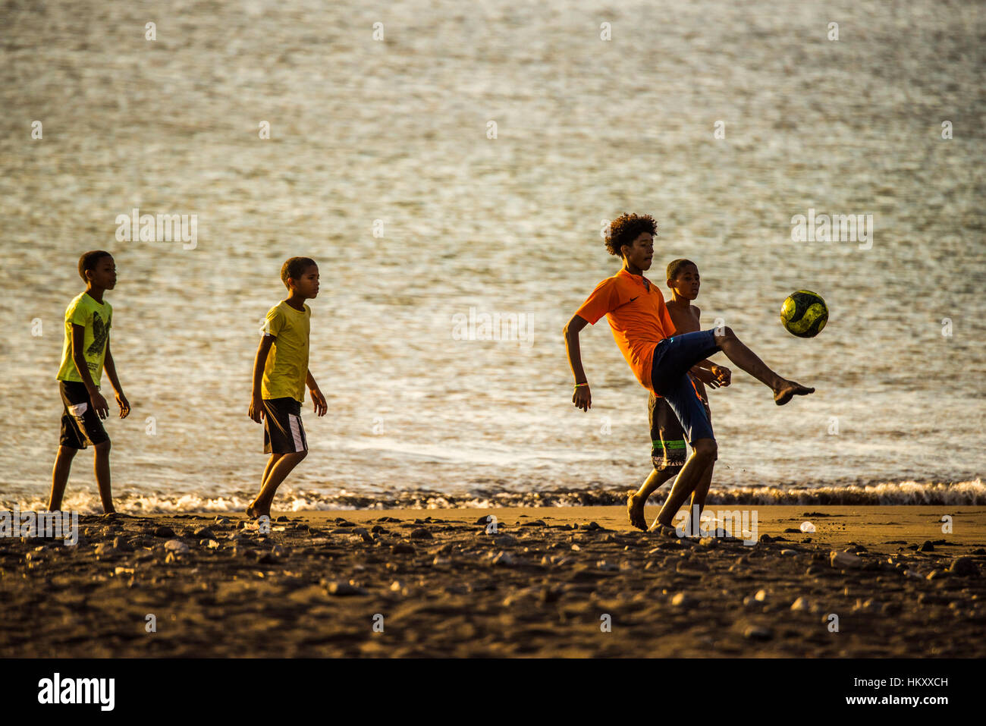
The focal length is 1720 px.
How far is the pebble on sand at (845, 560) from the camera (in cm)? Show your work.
Edge pixels: (829, 559), (862, 561)
True size ≈ 15.8 cm
Apparent size = √((862 − 829)² + (561 − 559)²) = 33 px
Distance from the camera = focal length × true size / apparent size = 1720 × 15.8 / 33 = 823.5 cm
